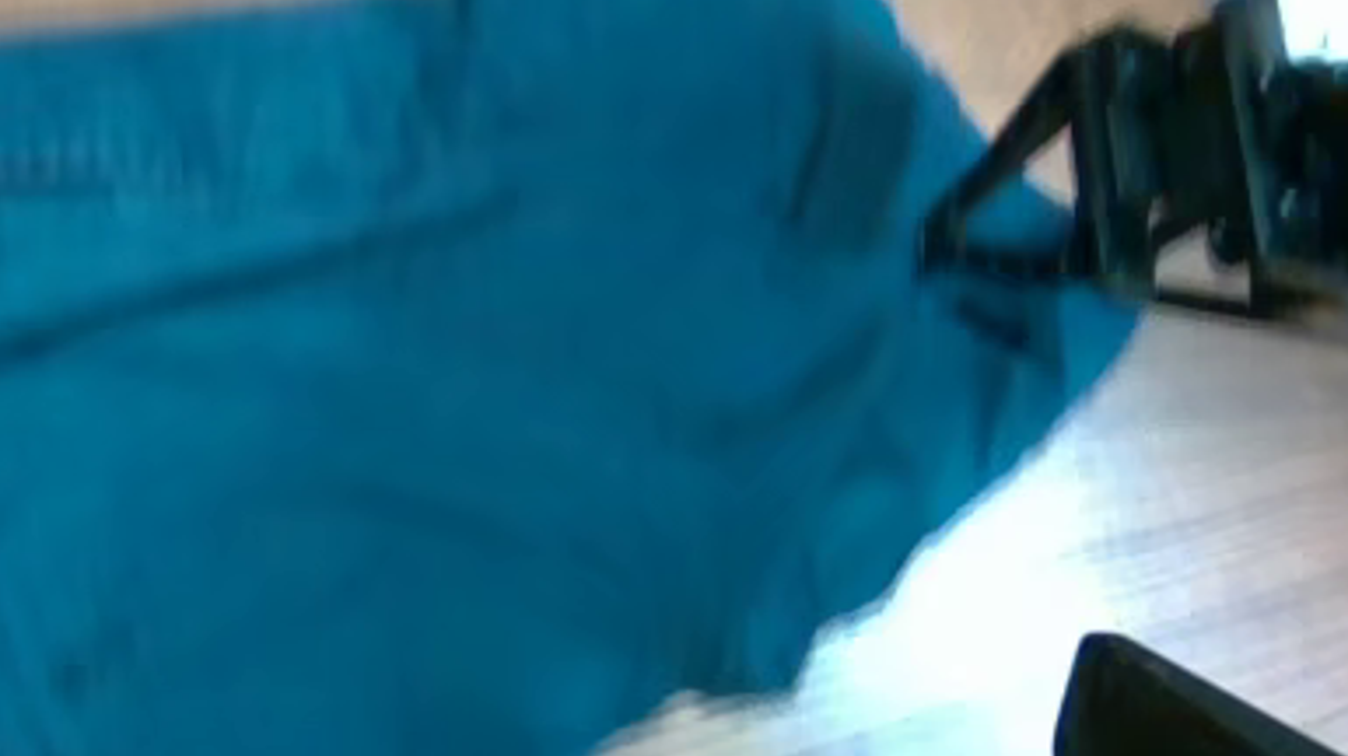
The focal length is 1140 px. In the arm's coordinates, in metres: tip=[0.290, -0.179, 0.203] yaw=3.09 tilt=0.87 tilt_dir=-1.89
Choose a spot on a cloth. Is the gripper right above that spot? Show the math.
Cloth: at (334, 362)
Going straight down, the gripper lands at: (253, 710)
Offset right in the picture ≈ 0.014 m
Offset up in the picture ≈ 0.092 m
Picture right, in the arm's axes = (cos(yaw), sin(yaw)) = (cos(3.09), sin(3.09)) = (-0.999, 0.052)
Picture up, in the arm's axes = (-sin(yaw), cos(yaw)) = (-0.052, -0.999)
Move = offset right × picture right + offset up × picture up = 0.014 × (-0.999, 0.052) + 0.092 × (-0.052, -0.999) = (-0.019, -0.091) m
Goal = tip + move = (0.290, -0.179) + (-0.019, -0.091) = (0.271, -0.270) m
Distance to move = √((-0.019)² + (-0.091)²) = 0.093 m
Lined up (within 0.02 m)? 0.093 ≥ 0.02, so no
